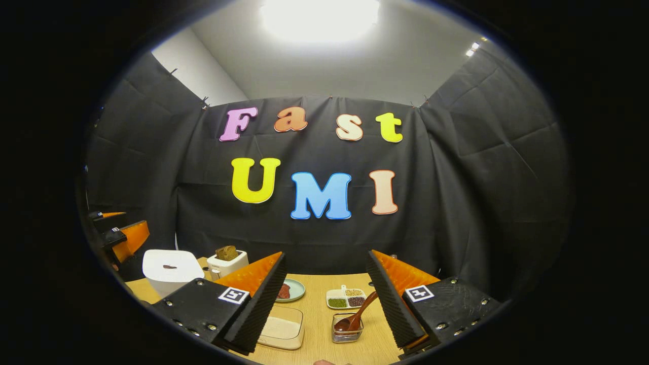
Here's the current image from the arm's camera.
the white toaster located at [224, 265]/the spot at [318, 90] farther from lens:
The spot at [318, 90]
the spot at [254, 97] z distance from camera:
247.1 cm
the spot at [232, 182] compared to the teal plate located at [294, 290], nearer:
The teal plate located at [294, 290]
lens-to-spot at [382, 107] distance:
114.8 cm
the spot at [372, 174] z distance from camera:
98.8 cm
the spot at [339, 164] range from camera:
100.2 cm
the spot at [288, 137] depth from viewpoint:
102.8 cm
